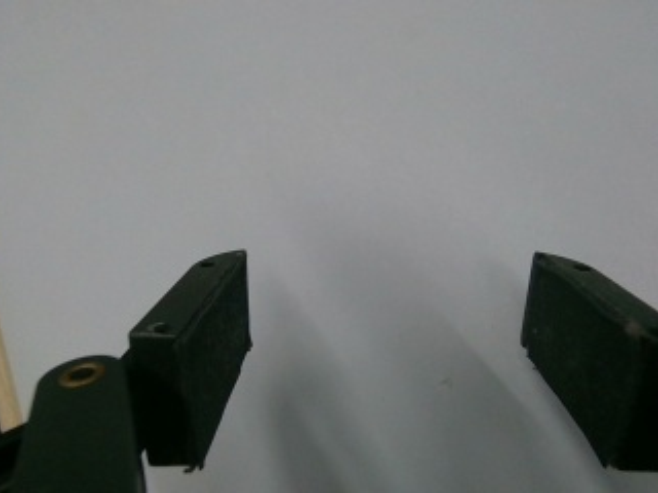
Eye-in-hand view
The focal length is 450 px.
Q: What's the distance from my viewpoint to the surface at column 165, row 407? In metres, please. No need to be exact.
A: Depth: 0.07 m.
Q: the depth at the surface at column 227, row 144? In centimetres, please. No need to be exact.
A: The surface at column 227, row 144 sits about 17 cm away.
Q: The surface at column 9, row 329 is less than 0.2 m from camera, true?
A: Yes
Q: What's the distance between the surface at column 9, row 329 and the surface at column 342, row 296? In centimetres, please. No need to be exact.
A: 10 cm or so.
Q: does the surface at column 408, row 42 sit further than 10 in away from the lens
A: No
